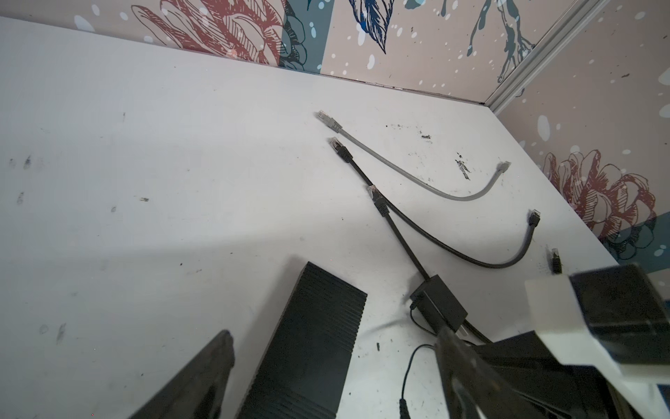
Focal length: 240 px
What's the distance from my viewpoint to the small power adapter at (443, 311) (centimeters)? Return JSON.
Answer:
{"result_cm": 24.6}
